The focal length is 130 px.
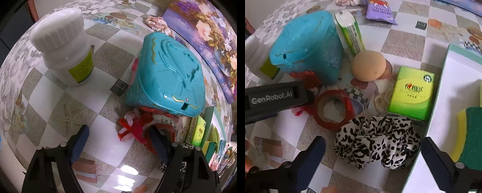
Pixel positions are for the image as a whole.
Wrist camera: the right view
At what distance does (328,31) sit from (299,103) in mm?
86

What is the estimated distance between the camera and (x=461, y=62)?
15.6cm

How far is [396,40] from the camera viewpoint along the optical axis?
0.20m

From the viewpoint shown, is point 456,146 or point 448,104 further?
point 448,104

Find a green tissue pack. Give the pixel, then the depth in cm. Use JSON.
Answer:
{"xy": [412, 93], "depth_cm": 14.1}

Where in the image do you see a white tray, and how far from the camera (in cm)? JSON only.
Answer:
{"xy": [456, 82], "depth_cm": 15.5}

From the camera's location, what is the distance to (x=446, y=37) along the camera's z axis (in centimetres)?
18.9

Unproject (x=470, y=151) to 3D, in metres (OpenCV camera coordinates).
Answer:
(0.111, 0.057, 0.096)

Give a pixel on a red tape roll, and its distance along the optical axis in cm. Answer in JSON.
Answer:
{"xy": [333, 110], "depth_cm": 18.0}

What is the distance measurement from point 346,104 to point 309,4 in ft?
1.32

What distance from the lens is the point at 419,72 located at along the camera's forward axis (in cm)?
15.0

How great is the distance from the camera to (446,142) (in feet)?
0.43

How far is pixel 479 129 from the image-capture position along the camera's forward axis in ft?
0.33

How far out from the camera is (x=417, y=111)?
0.13 metres

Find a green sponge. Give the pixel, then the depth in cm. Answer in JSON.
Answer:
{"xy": [481, 138], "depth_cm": 9.5}

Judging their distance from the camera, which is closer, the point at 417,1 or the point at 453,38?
the point at 453,38

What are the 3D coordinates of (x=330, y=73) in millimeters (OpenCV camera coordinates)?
(-43, -32, 171)

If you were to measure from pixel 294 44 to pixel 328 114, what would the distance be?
0.335ft

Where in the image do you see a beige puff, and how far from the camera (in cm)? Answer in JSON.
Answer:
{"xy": [370, 66], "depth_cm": 18.0}

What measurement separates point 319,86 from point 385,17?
0.17 meters

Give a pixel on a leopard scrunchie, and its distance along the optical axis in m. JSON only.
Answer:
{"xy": [376, 143], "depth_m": 0.119}

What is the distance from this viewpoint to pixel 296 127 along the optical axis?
0.591 ft

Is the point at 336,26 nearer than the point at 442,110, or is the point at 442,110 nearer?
the point at 442,110
